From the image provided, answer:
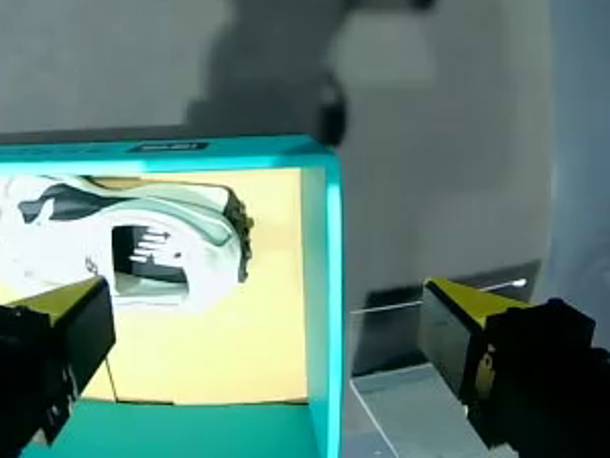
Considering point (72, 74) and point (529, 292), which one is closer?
point (72, 74)

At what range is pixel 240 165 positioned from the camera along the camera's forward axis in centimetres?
23.7

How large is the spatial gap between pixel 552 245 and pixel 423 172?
20.1 centimetres

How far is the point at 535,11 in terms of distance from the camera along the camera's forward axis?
367 millimetres

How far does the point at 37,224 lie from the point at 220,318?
19.5cm

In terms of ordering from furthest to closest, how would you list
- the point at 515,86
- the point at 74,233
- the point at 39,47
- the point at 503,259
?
the point at 503,259 > the point at 515,86 > the point at 39,47 > the point at 74,233

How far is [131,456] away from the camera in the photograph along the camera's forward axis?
14.09 inches

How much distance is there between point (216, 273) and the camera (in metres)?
0.30

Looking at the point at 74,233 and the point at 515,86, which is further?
the point at 515,86

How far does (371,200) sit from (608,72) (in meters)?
0.34

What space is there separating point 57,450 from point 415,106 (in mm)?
493

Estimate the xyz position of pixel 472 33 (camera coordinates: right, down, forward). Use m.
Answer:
(0.168, -0.182, 0.367)

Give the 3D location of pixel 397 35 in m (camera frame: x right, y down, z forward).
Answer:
(0.087, -0.173, 0.359)

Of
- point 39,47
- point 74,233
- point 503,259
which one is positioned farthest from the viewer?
point 503,259

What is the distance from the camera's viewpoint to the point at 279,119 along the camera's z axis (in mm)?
370

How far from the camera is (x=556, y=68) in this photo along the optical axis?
389 millimetres

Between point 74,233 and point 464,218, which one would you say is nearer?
point 74,233

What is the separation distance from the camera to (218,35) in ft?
1.12

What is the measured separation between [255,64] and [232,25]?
4.0 cm

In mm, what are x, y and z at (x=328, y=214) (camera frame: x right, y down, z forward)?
(14, -8, 257)

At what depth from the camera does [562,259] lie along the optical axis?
0.46m

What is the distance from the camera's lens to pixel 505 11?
363 millimetres

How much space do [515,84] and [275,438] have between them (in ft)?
1.41
